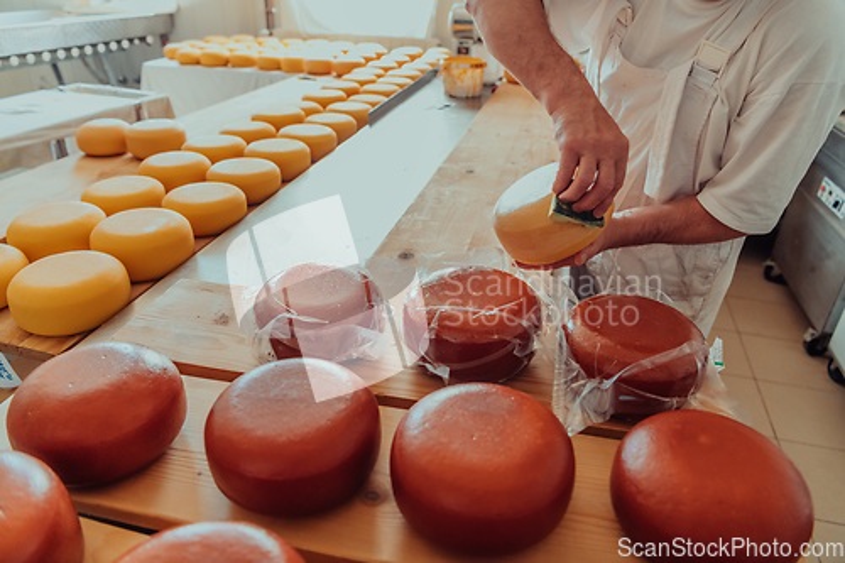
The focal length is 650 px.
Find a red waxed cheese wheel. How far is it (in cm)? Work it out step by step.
Pixel: (482, 469)
Opposite edges: (392, 447), (572, 491)
Apparent size = √((572 − 392)² + (491 − 447)²) = 185 px
Physical size ≈ 14.9 cm
Distance from the camera = focal length × physical size ÷ apparent size = 650 × 14.9 ÷ 185 = 52.4 cm
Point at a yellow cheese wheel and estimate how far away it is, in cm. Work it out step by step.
Pixel: (68, 293)
Opposite edges: (9, 308), (127, 278)
Apparent size = √((127 − 9)² + (308 − 278)²) = 122 px
Physical size ≈ 18.9 cm
Distance from the camera = focal length × physical size ÷ apparent size = 650 × 18.9 ÷ 122 = 100.7 cm
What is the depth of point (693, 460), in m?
0.524
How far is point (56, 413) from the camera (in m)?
0.564
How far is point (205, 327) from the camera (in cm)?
81.2
